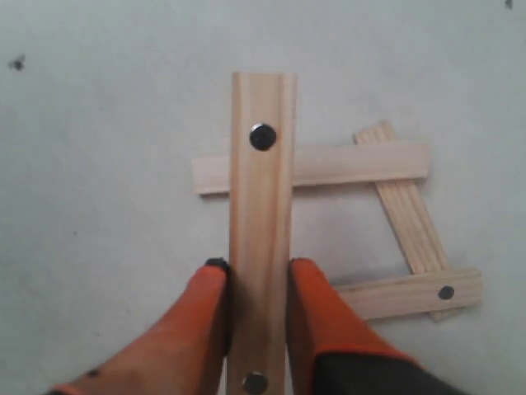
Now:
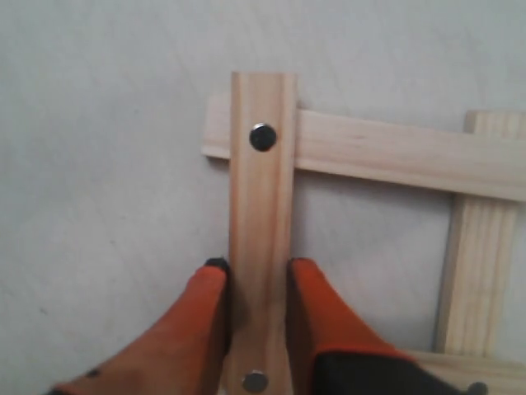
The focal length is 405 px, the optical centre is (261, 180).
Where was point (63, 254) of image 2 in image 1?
[153, 285]
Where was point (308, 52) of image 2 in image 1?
hidden
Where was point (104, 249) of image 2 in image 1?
[178, 278]
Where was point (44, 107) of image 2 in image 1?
[133, 197]
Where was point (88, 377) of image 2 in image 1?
on the gripper
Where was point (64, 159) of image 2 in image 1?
[148, 226]
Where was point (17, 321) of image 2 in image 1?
[130, 334]
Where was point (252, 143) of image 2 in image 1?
moved
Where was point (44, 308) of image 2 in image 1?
[145, 323]
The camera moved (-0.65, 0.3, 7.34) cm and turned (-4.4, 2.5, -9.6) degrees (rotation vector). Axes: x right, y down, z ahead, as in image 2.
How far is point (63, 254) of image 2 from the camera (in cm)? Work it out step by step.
Same point in image 1: (153, 285)
Lens distortion: small
With the camera's turn undone = (153, 285) rotated by (4.4, -2.5, 9.6) degrees = (122, 233)
Disparity in x = 122 - 63 = 59 px
Pixels from centre = 122 - 261 = -139 px
Depth = (focal length · move right - pixels from centre · move ahead) / disparity = (405 · (-0.65) - (-139) · 7.34) / 59 = (-263.25 - (-1020.26)) / 59 = 757.01 / 59 = 12.8 cm
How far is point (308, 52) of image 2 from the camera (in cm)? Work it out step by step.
Same point in image 1: hidden, so can't triangulate
Depth ≈ 12.2 cm
